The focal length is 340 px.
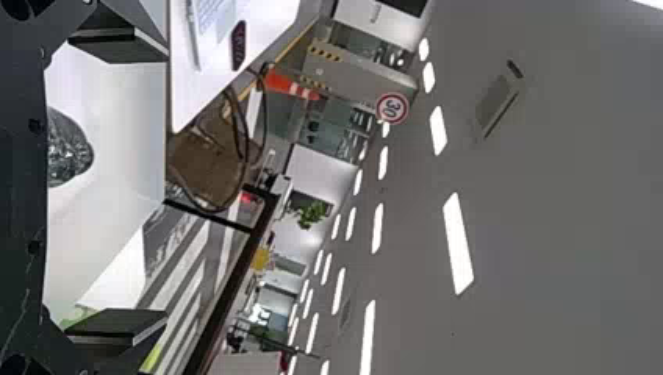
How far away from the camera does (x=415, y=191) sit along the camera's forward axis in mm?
5571

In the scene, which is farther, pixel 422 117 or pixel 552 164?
pixel 422 117

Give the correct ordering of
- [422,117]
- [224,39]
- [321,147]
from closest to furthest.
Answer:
[224,39], [422,117], [321,147]

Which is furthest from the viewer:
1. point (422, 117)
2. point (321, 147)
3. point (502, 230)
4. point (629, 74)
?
point (321, 147)

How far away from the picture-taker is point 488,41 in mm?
4802

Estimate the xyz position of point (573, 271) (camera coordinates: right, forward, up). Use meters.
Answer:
(1.506, 2.094, -0.531)

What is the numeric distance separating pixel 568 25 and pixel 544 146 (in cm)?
121.6

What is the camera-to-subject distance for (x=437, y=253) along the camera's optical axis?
403.7cm

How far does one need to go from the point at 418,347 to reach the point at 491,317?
128.1 cm

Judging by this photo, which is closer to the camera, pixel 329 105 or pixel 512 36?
pixel 512 36

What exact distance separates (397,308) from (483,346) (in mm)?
1975

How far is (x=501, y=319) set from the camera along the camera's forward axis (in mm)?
2600

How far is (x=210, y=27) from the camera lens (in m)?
0.838

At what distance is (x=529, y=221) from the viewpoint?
8.661 feet

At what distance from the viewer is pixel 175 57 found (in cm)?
73.4

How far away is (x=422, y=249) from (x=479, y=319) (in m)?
1.657

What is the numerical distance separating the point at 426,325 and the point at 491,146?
6.851 feet

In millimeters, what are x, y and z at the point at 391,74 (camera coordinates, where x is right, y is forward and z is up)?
(1418, 8020, 2666)

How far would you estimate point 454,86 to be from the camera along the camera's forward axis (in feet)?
18.405

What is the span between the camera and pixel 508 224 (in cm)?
286.9

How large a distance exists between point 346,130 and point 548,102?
30.145 feet

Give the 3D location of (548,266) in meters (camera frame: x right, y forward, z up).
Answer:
(1.488, 2.311, -0.553)
